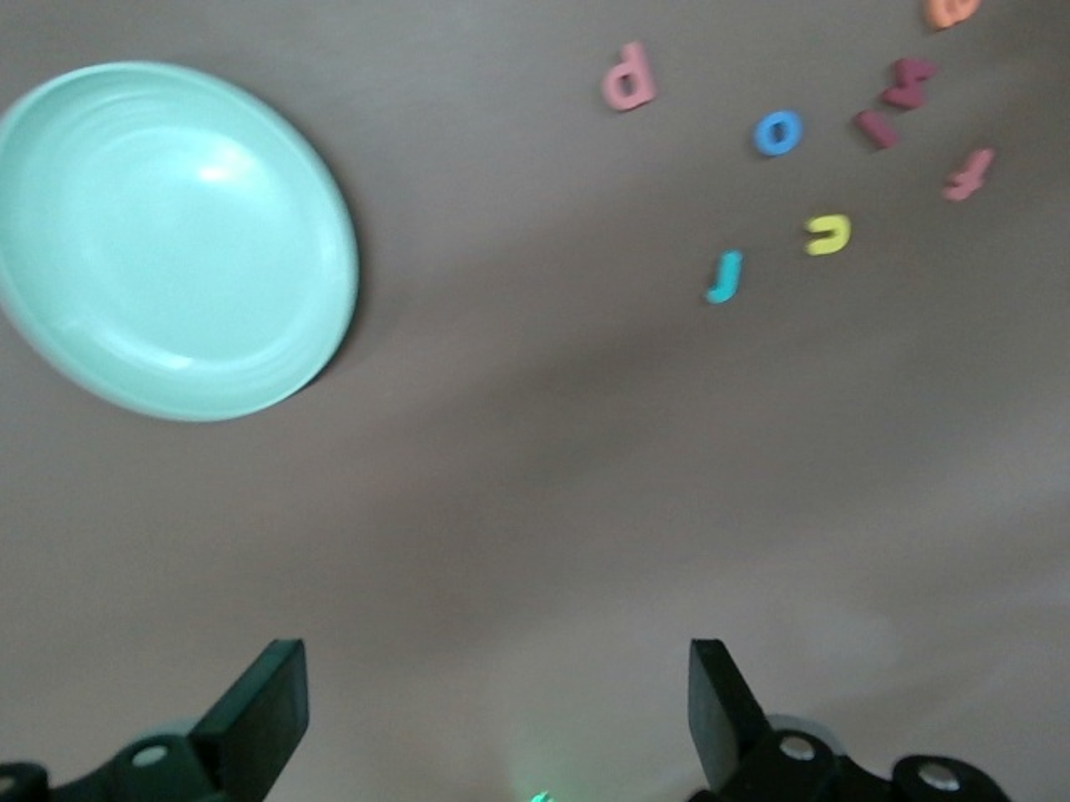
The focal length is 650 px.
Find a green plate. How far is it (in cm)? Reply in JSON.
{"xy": [179, 246], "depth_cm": 38.2}
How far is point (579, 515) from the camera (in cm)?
48.0
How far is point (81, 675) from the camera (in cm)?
49.5
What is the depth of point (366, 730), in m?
0.541
